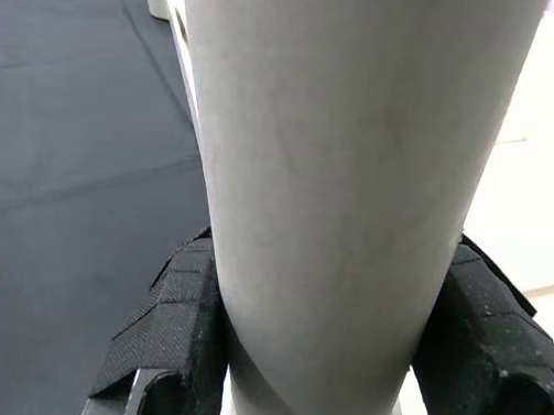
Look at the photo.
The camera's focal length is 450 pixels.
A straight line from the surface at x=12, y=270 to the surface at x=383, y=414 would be 22.0 cm long.
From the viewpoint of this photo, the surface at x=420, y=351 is 7.7 cm away.
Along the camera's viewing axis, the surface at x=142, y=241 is 25.0 cm out.
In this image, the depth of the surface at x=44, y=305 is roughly 21.8 cm.
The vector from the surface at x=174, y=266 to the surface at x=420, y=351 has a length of 4.4 cm.
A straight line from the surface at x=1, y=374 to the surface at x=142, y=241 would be 8.9 cm long.
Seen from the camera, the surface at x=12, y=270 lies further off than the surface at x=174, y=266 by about 15.9 cm.
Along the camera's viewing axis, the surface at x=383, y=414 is 8.1 cm out.
